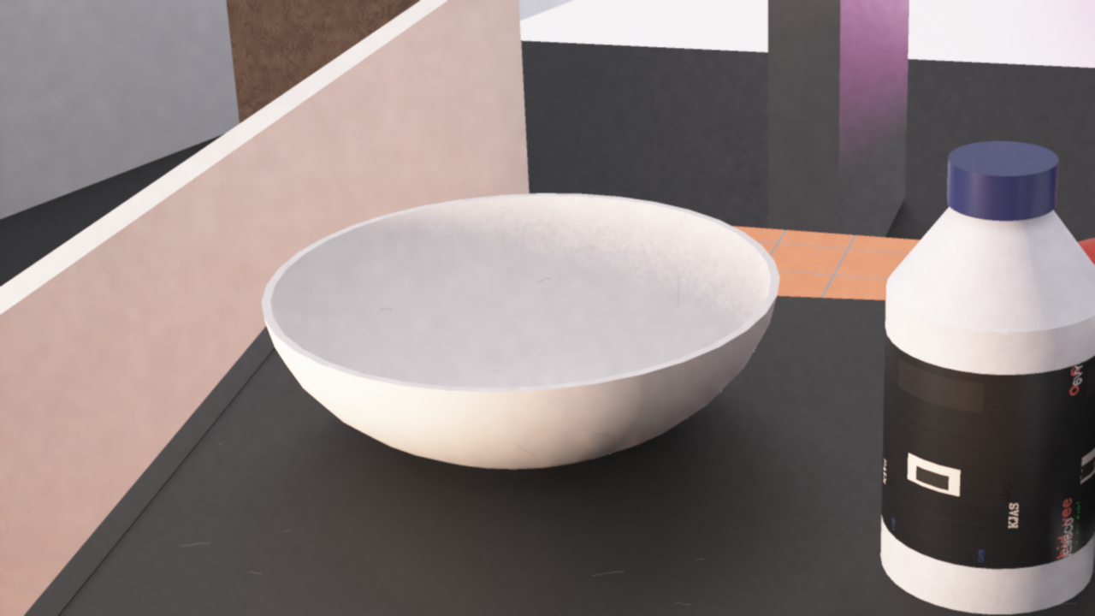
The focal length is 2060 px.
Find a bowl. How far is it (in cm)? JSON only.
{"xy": [522, 324], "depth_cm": 77.7}
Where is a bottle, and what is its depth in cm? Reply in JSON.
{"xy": [991, 394], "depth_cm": 56.8}
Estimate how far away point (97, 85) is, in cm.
445.9
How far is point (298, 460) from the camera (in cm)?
70.5
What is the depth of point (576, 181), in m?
4.377
